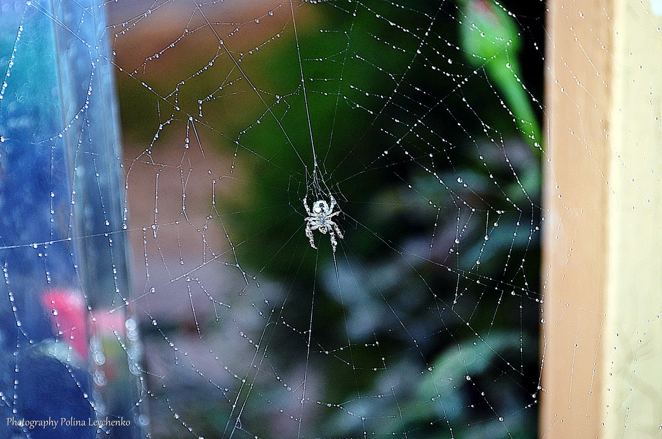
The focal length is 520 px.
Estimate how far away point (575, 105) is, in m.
0.179
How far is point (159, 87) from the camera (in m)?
0.171
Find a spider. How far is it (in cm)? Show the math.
Position in the image: (321, 220)
Edge pixels: (307, 195), (334, 252)
Apparent size = √((334 - 307)² + (252 - 195)²) = 63 px
Physical size ≈ 2.2 cm
Depth = focal length × physical size / apparent size = 520 × 2.2 / 63 = 18.2 cm
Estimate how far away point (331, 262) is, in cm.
18.7
